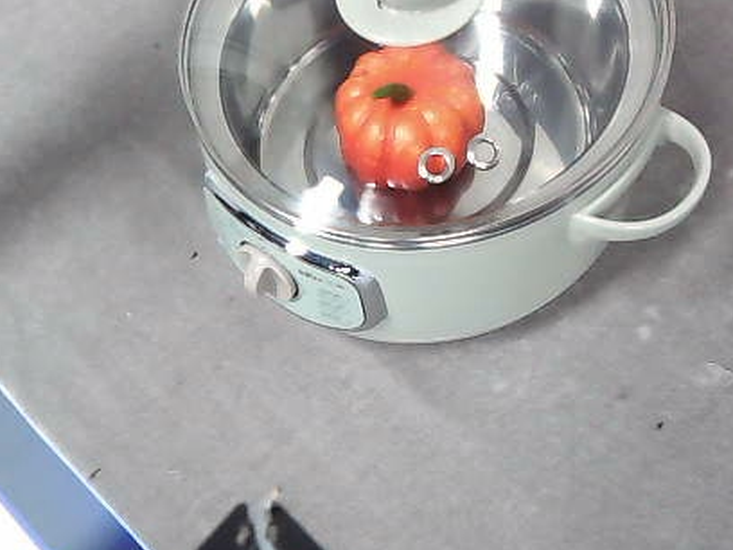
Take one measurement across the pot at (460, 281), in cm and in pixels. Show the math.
True size: about 23.9 cm
Opposite edges: (200, 141), (706, 141)
Size in pixels = 706 - 200 = 506 px
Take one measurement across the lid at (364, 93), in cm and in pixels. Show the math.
True size: about 22.9 cm
Opposite edges: (185, 93), (658, 93)
Size in pixels = 658 - 185 = 473 px
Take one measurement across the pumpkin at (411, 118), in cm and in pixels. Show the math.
True size: about 7.9 cm
Opposite edges: (336, 124), (483, 113)
Size in pixels = sqrt((483 - 336)^2 + (124 - 113)^2) = 147 px
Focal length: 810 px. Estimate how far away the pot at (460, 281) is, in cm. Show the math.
Distance from the camera = focal length * true size / size in pixels = 810 * 23.9 / 506 = 38.3 cm
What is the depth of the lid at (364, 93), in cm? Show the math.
Distance from the camera = focal length * true size / size in pixels = 810 * 22.9 / 473 = 39.2 cm
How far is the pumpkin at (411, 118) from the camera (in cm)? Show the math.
Distance from the camera = focal length * true size / size in pixels = 810 * 7.9 / 147 = 43.5 cm
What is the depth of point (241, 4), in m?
0.455
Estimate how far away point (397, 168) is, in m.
0.439
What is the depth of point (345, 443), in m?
0.479
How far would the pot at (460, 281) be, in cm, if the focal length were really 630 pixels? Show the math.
Distance from the camera = focal length * true size / size in pixels = 630 * 23.9 / 506 = 29.8 cm
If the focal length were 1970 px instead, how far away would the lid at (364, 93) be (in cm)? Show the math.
Distance from the camera = focal length * true size / size in pixels = 1970 * 22.9 / 473 = 95.4 cm
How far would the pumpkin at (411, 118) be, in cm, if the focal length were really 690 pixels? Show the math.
Distance from the camera = focal length * true size / size in pixels = 690 * 7.9 / 147 = 37.1 cm
